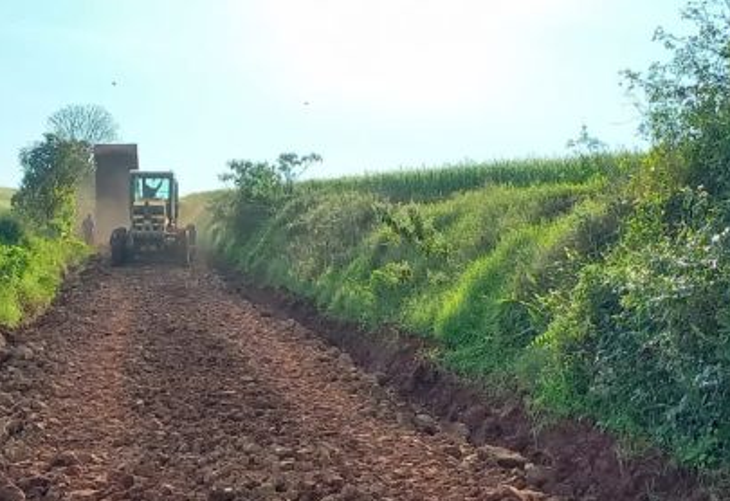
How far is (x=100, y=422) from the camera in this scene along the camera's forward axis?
292 inches

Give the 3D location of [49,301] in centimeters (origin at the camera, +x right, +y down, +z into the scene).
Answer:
(-528, 86, 1584)

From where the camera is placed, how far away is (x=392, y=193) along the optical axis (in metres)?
25.0

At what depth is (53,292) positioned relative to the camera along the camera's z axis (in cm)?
1697

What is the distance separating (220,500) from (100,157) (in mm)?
27432

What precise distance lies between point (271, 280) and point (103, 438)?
1300cm

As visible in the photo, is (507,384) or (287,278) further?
(287,278)

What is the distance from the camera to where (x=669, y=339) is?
5876mm

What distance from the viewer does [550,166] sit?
21.4 meters

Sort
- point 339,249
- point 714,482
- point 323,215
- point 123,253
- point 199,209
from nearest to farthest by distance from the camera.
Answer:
point 714,482 < point 339,249 < point 323,215 < point 123,253 < point 199,209

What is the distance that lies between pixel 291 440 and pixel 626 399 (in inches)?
93.0

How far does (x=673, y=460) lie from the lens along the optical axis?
549cm

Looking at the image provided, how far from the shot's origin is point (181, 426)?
23.9 ft

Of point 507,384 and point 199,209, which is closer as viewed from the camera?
point 507,384

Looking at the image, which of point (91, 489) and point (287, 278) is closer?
point (91, 489)

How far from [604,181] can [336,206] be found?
401 inches

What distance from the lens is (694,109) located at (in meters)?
8.45

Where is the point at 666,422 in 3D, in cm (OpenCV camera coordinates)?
(181, 104, 571)

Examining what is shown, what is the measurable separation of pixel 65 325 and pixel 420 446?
766 cm

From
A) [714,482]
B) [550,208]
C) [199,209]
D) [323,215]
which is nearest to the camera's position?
[714,482]

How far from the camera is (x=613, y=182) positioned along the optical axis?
32.1 feet

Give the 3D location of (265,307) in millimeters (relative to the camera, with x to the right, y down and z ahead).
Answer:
(-1686, 967, 16122)

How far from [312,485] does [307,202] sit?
63.0 ft
